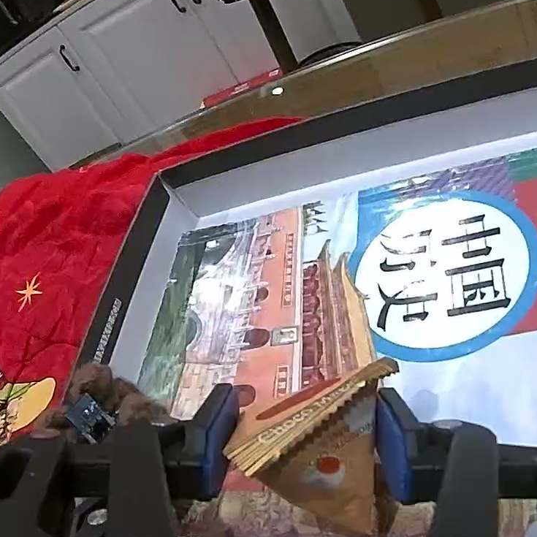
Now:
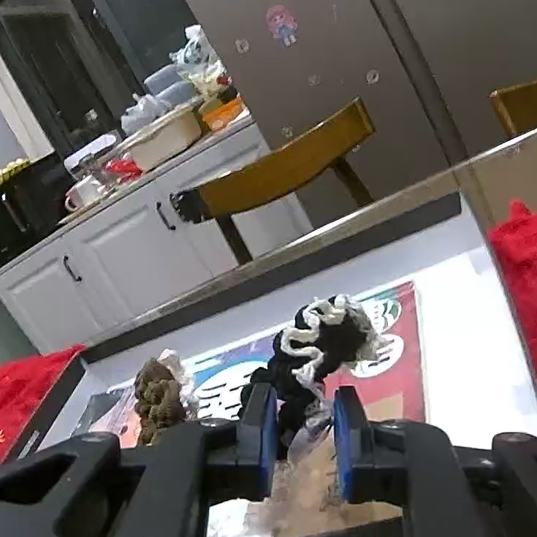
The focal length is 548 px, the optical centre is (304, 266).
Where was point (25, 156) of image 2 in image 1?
out of view
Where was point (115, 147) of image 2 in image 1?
out of view
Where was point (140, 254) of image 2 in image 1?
[145, 39]
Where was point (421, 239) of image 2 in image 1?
out of view
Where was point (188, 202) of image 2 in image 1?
out of view
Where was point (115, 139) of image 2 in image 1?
out of view
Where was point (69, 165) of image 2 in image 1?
out of view
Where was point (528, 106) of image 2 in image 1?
out of view
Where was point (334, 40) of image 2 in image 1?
out of view
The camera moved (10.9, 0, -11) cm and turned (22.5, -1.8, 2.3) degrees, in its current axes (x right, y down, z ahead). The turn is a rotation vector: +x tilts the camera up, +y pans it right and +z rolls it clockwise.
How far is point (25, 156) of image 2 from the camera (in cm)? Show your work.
Match in image 1: out of view, so can't triangulate
Depth by eye ~ 217.6 cm
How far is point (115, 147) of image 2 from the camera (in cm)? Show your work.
Match in image 1: out of view, so can't triangulate
Depth by eye ~ 210.9 cm
